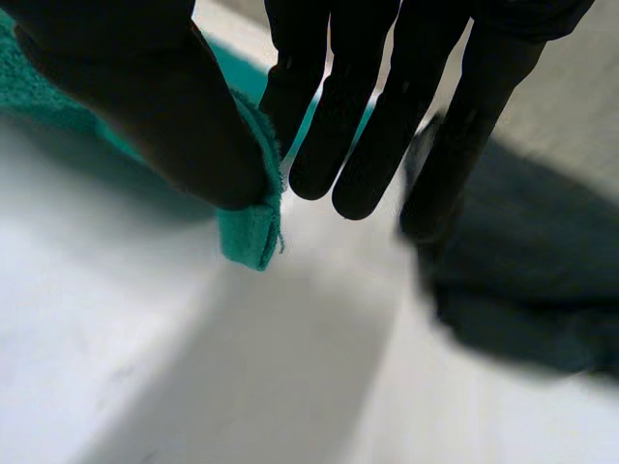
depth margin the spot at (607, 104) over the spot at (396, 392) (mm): 326
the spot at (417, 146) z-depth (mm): 360
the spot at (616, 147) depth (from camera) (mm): 533
